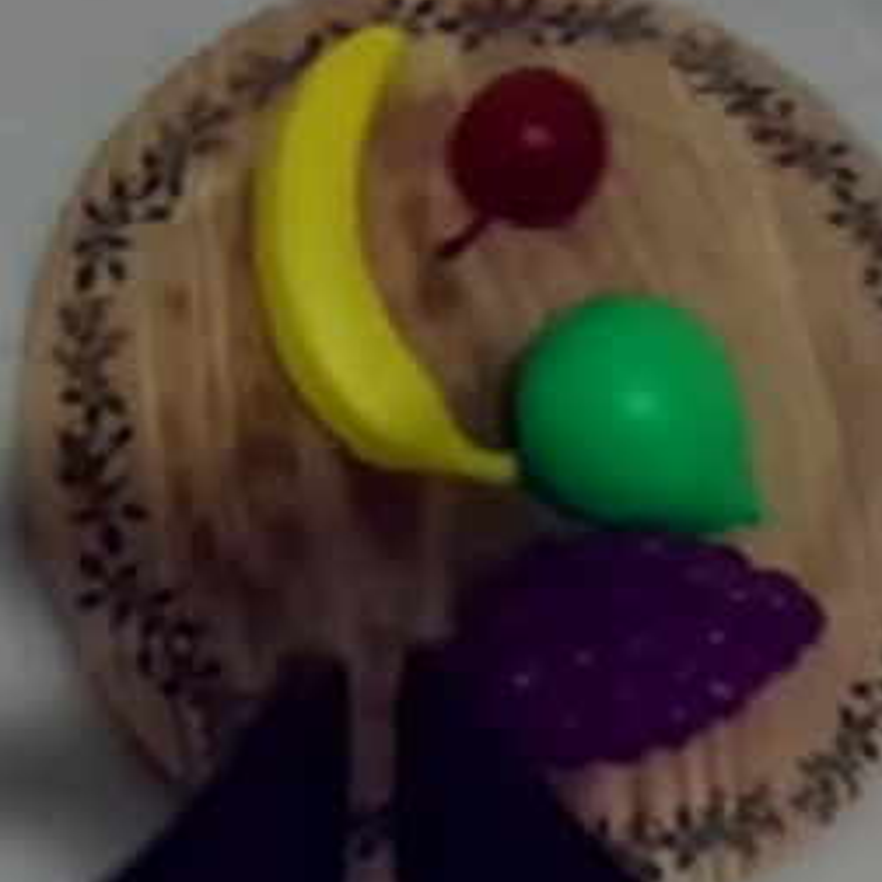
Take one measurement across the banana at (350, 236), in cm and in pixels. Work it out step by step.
Physical size ≈ 12.4 cm
Endpoints: (308, 72), (412, 472)
Size in pixels = √((412 − 308)² + (472 − 72)²) = 413 px
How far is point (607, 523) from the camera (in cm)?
36.7
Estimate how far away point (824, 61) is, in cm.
45.8
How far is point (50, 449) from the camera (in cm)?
37.2
